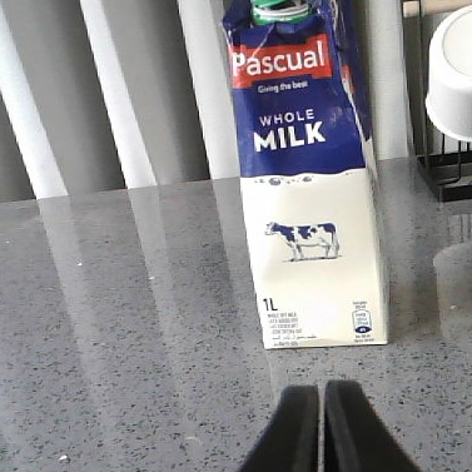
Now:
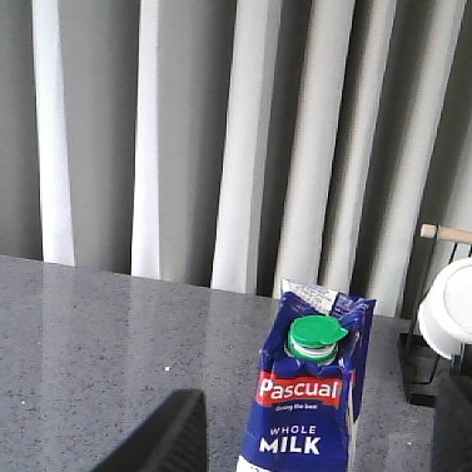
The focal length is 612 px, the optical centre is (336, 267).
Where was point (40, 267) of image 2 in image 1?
[33, 203]
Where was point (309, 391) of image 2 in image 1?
[292, 64]
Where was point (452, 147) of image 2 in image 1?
out of view
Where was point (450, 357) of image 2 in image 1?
[471, 138]
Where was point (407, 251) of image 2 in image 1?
[401, 75]
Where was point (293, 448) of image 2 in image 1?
[294, 142]
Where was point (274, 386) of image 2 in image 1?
[248, 58]
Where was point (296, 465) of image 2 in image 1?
[303, 161]
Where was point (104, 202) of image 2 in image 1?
[78, 118]
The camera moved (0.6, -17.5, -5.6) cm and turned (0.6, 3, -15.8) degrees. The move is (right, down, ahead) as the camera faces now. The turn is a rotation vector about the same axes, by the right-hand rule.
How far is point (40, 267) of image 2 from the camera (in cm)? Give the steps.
In image 1: (33, 203)
Lens distortion: small
Without the rotation = (33, 203) rotated by (-0.6, -3, 15.8) degrees = (22, 121)
Parallax in y = 121 - 267 = -146 px
Pixels from centre = 121 - 267 = -146 px
Depth = (focal length · move down - pixels from centre · move ahead) / parallax = (612 · (-17.5) - (-146) · (-5.6)) / (-146) = (-10710 - 817.6) / (-146) = -11527.6 / (-146) = 79.0 cm
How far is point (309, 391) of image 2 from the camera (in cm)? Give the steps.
In image 1: (292, 64)
Lens distortion: small
Without the rotation = (292, 64) rotated by (-0.6, -3, 15.8) degrees = (316, 62)
Parallax in y = 62 - 391 = -329 px
Pixels from centre = 62 - 267 = -205 px
Depth = (focal length · move down - pixels from centre · move ahead) / parallax = (612 · (-17.5) - (-205) · (-5.6)) / (-329) = (-10710 - 1148) / (-329) = -11858 / (-329) = 36.0 cm
